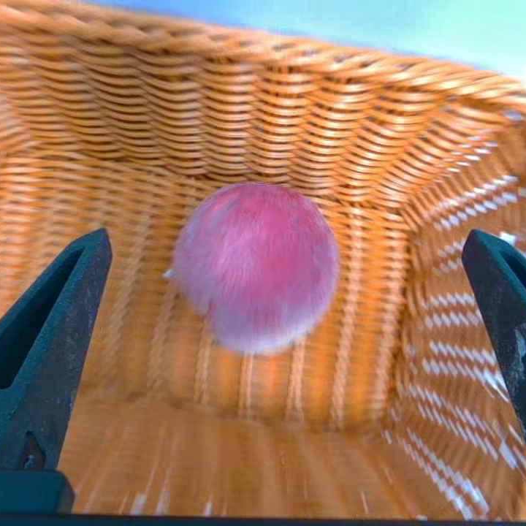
Does the peach measure less than 1.5 inches from side to side? (Y/N)
N
